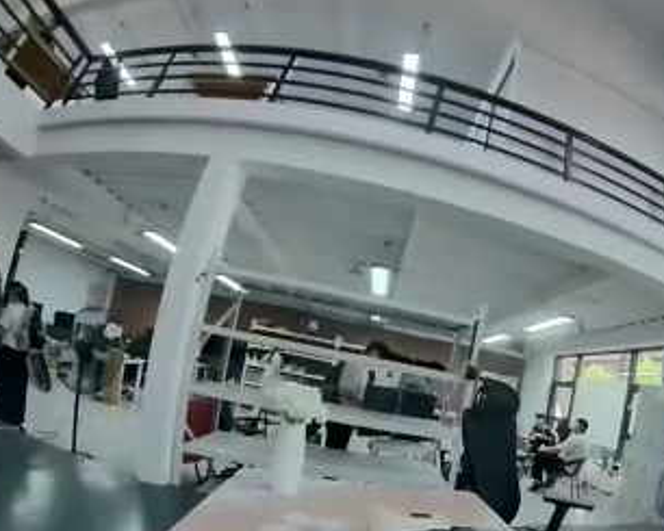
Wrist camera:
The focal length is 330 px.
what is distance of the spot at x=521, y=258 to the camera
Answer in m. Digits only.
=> 3.09
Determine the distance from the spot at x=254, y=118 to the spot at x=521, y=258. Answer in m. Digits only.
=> 2.73
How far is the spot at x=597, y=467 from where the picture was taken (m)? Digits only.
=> 2.84
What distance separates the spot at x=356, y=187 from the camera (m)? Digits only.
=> 2.50
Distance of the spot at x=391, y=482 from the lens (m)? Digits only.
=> 1.93
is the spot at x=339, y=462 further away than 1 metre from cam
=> yes
